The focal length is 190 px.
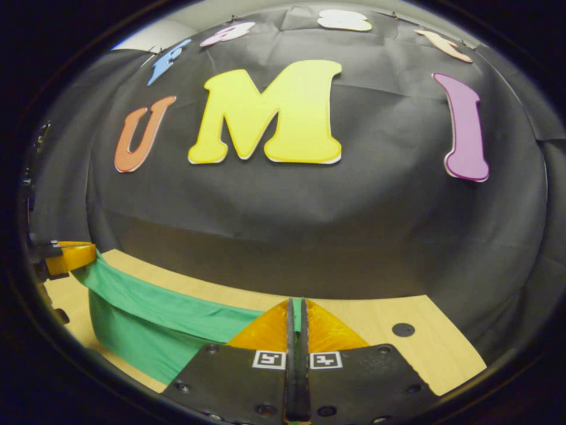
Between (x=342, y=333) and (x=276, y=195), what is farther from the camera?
(x=276, y=195)

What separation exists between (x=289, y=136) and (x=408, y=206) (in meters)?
0.287

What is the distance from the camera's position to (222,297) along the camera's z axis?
0.419 metres

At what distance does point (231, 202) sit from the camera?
385 mm

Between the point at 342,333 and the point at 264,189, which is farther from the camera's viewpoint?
the point at 264,189

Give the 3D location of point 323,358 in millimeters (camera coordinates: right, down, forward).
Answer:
(15, 70, 55)

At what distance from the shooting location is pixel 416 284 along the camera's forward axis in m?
0.361

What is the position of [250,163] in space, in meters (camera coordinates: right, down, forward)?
(-0.067, -0.113, 0.374)

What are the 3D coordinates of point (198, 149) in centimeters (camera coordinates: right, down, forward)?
(-20.5, -17.1, 39.5)

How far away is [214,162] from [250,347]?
399 millimetres

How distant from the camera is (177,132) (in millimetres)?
411

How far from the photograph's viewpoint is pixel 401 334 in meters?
0.255

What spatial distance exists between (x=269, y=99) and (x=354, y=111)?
192mm

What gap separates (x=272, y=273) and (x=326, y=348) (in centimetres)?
36.0

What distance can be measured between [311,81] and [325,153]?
217 millimetres

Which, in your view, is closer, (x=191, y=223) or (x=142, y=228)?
(x=191, y=223)

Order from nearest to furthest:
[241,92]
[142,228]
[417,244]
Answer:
[417,244]
[241,92]
[142,228]

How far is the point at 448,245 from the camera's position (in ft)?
0.995

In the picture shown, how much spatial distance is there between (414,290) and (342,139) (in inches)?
18.12

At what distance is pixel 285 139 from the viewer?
1.163 feet

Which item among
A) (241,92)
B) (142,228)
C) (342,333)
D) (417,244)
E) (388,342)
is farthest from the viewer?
(142,228)

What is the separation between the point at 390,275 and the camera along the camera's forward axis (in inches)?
14.36

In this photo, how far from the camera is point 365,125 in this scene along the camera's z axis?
313 mm
